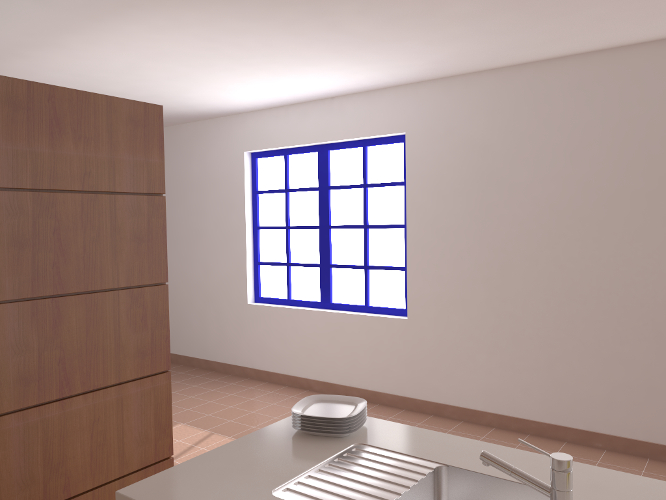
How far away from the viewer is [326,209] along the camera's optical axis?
4.99 metres

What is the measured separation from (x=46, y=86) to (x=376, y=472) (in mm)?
1803

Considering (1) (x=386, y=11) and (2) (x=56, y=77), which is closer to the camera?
(1) (x=386, y=11)

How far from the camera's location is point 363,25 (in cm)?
305

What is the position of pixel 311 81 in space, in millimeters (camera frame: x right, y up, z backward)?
(-155, 1232, -4227)

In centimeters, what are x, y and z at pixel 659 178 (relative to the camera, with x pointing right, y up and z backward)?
(193, 42, -341)

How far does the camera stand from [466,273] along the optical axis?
13.6 feet

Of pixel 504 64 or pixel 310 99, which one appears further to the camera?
pixel 310 99

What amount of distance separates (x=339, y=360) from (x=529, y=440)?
1655 mm

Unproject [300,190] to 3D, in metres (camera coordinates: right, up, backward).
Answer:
(-0.29, 0.53, -5.15)

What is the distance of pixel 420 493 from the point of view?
1498 mm

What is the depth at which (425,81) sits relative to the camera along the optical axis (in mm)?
4268

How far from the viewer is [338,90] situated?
14.9 feet

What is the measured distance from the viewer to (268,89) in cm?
445

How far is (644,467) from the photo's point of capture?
3379 millimetres

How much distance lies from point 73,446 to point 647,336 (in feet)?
10.4

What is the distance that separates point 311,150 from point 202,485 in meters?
3.88

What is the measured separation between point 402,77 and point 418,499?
129 inches

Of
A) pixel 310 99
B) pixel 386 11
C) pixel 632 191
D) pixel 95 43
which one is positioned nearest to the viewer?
pixel 386 11

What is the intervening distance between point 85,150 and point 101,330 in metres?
0.73

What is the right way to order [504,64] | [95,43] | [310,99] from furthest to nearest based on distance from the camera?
[310,99], [504,64], [95,43]

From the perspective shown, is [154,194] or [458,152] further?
[458,152]

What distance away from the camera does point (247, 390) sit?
5.07 metres
